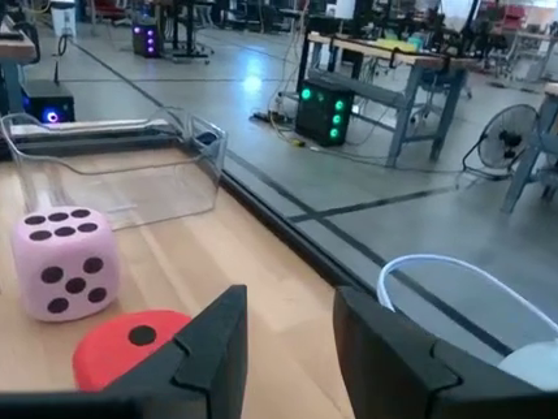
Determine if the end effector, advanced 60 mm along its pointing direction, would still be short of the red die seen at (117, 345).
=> yes
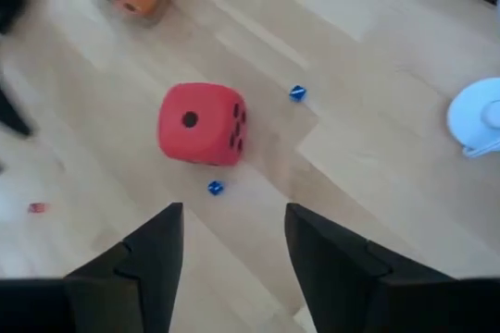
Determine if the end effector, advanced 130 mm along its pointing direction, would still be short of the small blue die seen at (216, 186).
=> yes
